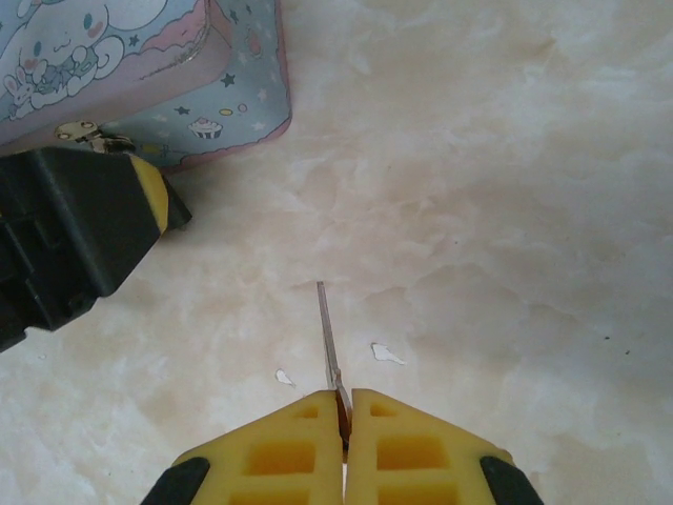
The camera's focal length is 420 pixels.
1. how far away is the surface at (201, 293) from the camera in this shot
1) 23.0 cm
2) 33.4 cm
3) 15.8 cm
1) 23.0 cm
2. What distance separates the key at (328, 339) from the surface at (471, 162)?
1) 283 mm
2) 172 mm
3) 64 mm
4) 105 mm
4) 105 mm
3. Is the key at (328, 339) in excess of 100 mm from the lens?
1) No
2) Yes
2) Yes
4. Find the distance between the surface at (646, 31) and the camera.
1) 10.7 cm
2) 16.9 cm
2) 16.9 cm
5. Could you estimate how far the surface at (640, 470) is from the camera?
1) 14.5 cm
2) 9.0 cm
1) 14.5 cm
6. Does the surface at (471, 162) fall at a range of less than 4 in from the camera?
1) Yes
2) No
2) No
